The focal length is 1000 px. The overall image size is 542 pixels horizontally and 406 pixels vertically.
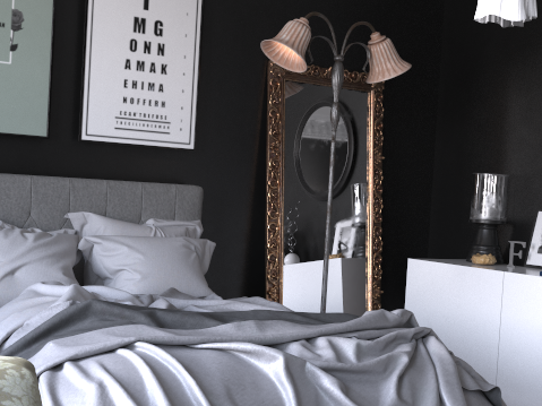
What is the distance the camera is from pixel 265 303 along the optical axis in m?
5.40

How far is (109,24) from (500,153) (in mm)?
2870

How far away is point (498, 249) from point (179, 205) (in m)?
2.23

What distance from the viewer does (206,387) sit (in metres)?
3.64

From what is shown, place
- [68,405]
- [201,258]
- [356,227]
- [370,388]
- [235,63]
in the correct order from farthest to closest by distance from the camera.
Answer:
1. [356,227]
2. [235,63]
3. [201,258]
4. [370,388]
5. [68,405]

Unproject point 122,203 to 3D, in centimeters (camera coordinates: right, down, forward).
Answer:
(-89, 0, 617)

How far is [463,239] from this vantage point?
7.40 m

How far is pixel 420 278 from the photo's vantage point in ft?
22.3

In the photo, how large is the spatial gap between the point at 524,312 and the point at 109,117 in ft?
9.17

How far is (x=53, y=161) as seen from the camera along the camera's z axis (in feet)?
20.0

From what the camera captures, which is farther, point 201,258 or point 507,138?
point 507,138

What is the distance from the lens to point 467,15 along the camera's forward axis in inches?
294

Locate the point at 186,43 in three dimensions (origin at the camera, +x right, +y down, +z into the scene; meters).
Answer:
(-0.54, -1.01, 6.48)

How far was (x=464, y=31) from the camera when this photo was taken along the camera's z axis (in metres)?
7.50

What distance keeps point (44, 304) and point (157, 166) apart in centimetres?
208

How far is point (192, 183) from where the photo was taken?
6.61 meters

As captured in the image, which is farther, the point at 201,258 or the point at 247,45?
the point at 247,45

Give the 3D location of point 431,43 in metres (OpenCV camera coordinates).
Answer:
(1.23, -1.22, 7.65)

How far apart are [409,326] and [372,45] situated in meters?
2.33

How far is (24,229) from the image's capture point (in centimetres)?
584

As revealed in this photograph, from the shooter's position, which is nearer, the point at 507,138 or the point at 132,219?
the point at 132,219

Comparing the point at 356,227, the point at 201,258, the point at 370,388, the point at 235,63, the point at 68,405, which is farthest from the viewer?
the point at 356,227

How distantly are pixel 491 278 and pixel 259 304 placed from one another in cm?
167
